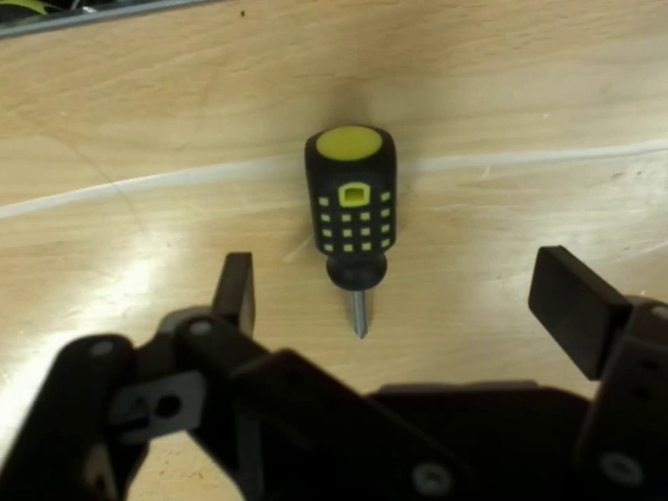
The spot at column 654, row 342 appears at a camera distance of 104 mm.
The spot at column 630, row 332 lies at a distance from the spot at column 654, row 342 of about 5 mm.
Taking depth into account, the spot at column 109, row 395 and the spot at column 436, row 374 are 248 mm apart.
Between the spot at column 160, row 353 and the spot at column 436, row 374, the one lying at greater depth is the spot at column 436, row 374.
The depth of the spot at column 109, row 395 is 91 mm.
Of the pair the spot at column 69, row 472 and the spot at column 630, row 332, the one farther out is the spot at column 630, row 332.
The spot at column 160, row 353 lies at a distance from the spot at column 643, row 326 of about 106 mm.
The spot at column 643, row 326 is at a depth of 113 mm.
